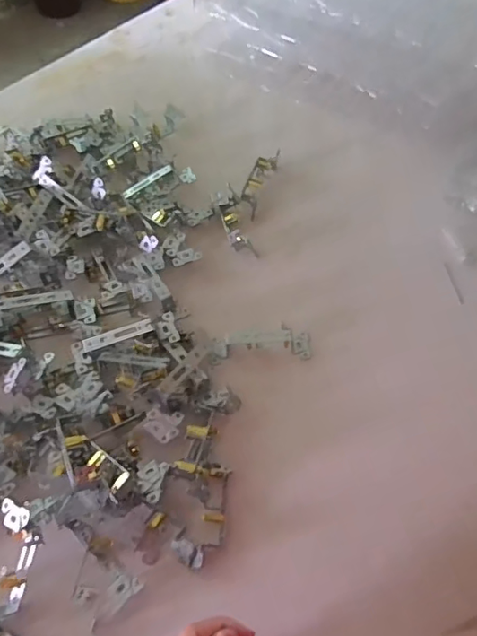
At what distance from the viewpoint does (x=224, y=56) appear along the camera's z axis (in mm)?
846

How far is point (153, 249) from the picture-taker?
0.620 m

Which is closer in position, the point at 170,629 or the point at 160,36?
the point at 170,629

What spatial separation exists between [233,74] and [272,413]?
1.812ft

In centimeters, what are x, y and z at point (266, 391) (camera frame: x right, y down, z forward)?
(3.0, 7.5, 53.1)

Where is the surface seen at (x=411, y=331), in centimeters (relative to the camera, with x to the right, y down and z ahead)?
(19.1, 1.5, 56.7)

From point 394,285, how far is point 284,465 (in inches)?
9.96

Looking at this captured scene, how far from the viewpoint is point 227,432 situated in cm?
49.9

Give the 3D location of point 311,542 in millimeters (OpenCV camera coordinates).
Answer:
(64, 195, 448)

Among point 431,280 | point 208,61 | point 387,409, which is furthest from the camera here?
point 208,61

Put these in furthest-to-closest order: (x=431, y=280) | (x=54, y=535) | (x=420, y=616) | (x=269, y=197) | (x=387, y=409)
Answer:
(x=269, y=197)
(x=431, y=280)
(x=387, y=409)
(x=54, y=535)
(x=420, y=616)

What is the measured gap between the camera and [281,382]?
538 mm

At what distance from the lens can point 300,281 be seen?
2.015 feet

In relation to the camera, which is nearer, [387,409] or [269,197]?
[387,409]

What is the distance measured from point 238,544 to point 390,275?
34.4 centimetres

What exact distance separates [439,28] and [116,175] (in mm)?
439

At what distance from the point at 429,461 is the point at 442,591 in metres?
0.115

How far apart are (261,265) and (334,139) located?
24.7 centimetres

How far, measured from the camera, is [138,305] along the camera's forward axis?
598mm

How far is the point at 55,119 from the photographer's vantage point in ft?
2.540

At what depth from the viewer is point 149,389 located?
1.686 feet

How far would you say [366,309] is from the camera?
59.1 centimetres

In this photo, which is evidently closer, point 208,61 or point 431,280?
point 431,280
